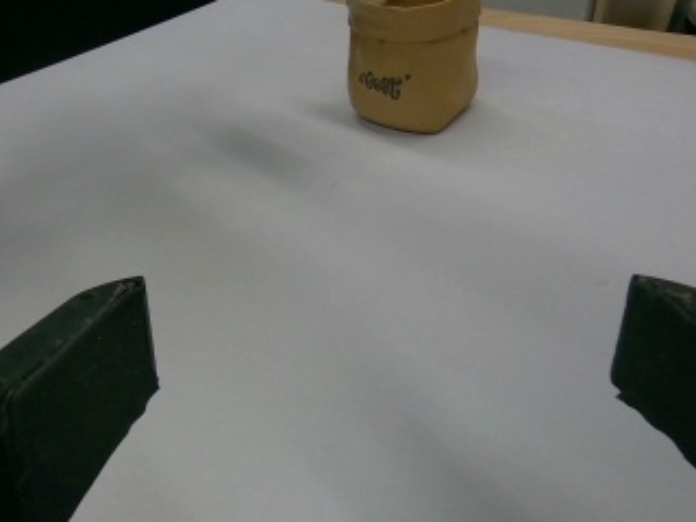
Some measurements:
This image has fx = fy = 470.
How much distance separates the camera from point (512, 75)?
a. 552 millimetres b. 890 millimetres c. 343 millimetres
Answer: c.
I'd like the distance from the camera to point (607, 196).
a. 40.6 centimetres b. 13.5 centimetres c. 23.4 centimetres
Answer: c.
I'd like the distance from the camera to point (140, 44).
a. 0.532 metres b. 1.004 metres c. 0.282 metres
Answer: a.
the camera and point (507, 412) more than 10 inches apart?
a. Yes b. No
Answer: b.
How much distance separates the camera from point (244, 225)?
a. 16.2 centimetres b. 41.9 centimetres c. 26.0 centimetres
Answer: c.
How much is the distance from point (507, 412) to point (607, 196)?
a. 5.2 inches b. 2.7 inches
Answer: a.
